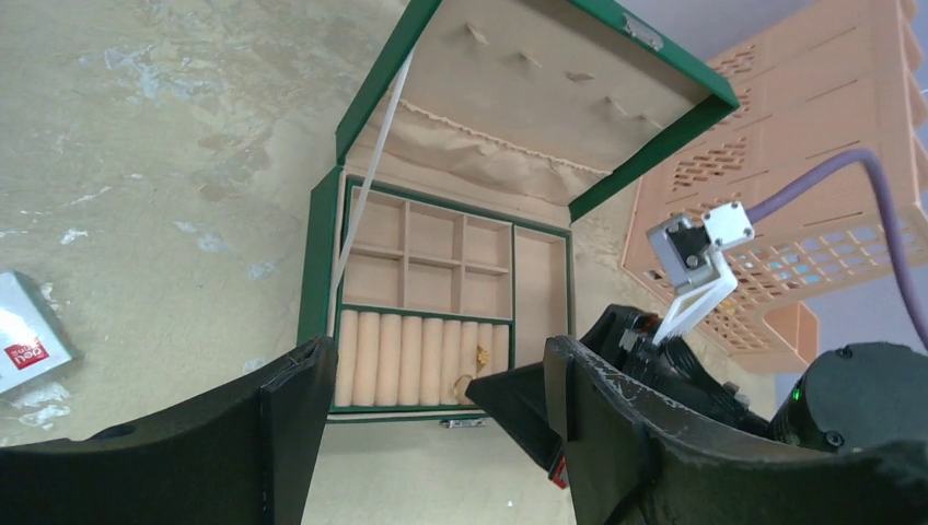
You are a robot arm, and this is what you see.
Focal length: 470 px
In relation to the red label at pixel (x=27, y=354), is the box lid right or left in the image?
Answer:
right
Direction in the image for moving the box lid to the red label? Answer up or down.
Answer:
down
